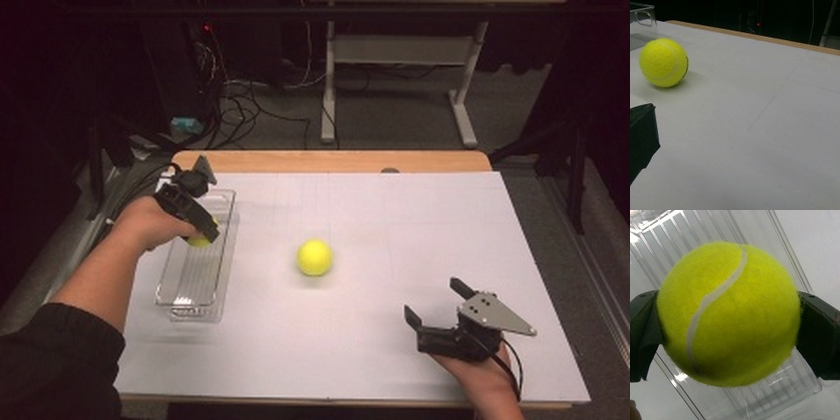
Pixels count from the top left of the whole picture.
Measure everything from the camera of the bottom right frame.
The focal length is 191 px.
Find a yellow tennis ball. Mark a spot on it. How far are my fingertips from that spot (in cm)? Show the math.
Where the fingertips would meet: pixel (724, 306), depth ≈ 10.8 cm
Yellow tennis ball: pixel (729, 312), depth ≈ 6.0 cm
Forward = object depth − fingertip depth = 6.0 − 10.8 = -4.8 cm
Right of the fingertips ≈ 0.0 cm
Down from the fingertips ≈ 0.4 cm
Straight-line distance = √(forward² + right² + down²) = √((-4.8)² + 0.0² + 0.4²) = 4.8 cm
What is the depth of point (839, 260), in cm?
17.3
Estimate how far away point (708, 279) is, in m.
0.063
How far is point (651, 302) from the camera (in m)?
0.087
